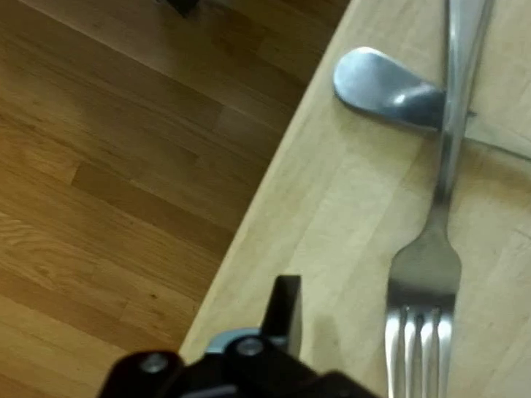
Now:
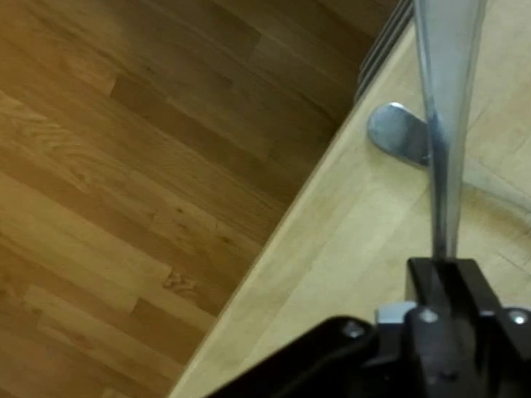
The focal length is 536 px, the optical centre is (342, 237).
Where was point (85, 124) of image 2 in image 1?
[46, 216]
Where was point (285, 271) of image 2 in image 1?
[251, 287]
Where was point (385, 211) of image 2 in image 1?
[368, 191]
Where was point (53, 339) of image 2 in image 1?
out of view
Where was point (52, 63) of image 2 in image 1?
[10, 158]
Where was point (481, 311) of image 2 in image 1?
on the gripper
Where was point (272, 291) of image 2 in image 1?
[237, 317]
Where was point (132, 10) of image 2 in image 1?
[89, 97]
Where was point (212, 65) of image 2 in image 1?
[175, 142]
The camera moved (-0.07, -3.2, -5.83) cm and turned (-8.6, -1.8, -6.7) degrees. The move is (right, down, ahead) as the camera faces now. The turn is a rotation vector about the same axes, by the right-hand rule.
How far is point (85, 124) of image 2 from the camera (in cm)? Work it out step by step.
Match in image 1: (46, 216)
Lens distortion: small
Corrected for the turn = (46, 216) rotated by (8.6, 1.8, 6.7) degrees = (71, 102)
Disparity in y = 102 - 124 = -22 px
Pixels from centre = 102 - 237 = -135 px
Depth = (focal length * move down - pixels from centre * move ahead) / disparity = (536 * (-3.2) - (-135) * (-5.83)) / (-22) = (-1715.2 - 787.05) / (-22) = -2502.25 / (-22) = 113.7 cm
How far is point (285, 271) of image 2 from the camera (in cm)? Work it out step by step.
Match in image 1: (251, 287)
Lens distortion: small
Corrected for the turn = (251, 287) rotated by (8.6, 1.8, 6.7) degrees = (268, 197)
Disparity in y = 197 - 271 = -74 px
Pixels from centre = 197 - 237 = -40 px
Depth = (focal length * move down - pixels from centre * move ahead) / disparity = (536 * (-3.2) - (-40) * (-5.83)) / (-74) = (-1715.2 - 233.2) / (-74) = -1948.4 / (-74) = 26.3 cm
